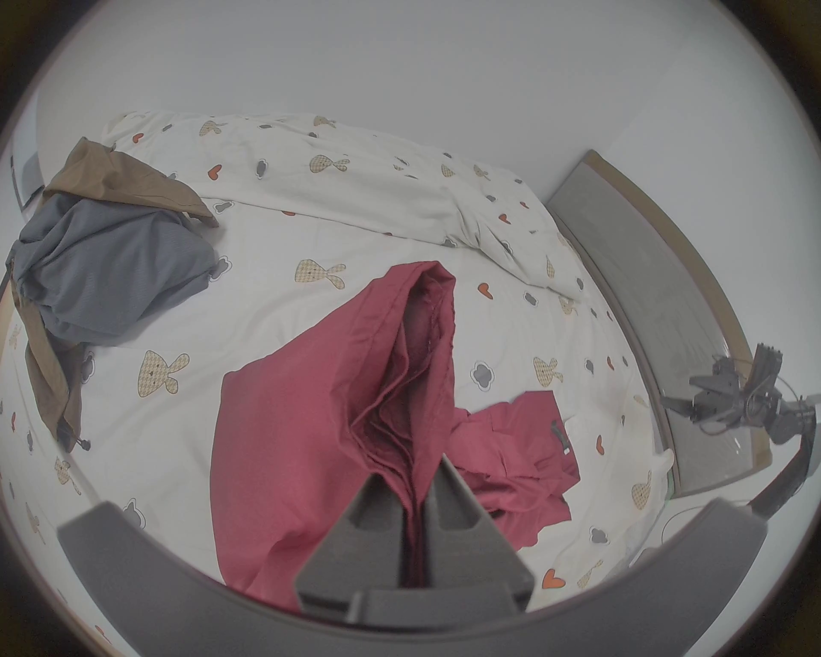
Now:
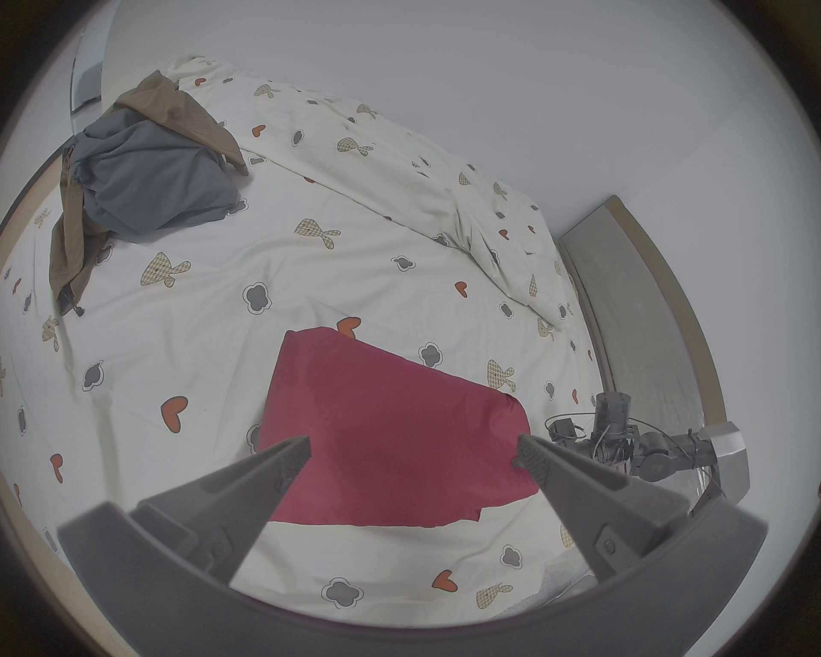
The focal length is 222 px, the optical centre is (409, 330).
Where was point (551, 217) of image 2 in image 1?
[535, 186]
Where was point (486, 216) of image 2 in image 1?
[482, 204]
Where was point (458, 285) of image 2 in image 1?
[481, 288]
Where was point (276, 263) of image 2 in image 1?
[288, 325]
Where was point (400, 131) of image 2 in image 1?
[365, 135]
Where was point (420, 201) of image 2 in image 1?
[417, 207]
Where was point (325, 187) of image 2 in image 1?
[309, 216]
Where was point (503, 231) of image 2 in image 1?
[502, 216]
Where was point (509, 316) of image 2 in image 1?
[535, 304]
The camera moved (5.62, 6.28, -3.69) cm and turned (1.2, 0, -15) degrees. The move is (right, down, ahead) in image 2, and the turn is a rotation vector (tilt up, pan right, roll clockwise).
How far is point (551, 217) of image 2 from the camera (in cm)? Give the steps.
In image 1: (535, 186)
Lens distortion: too large to triangulate
Depth by eye ≈ 97.1 cm
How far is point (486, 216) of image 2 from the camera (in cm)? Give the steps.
In image 1: (482, 204)
Lens distortion: too large to triangulate
Depth by eye ≈ 59.8 cm
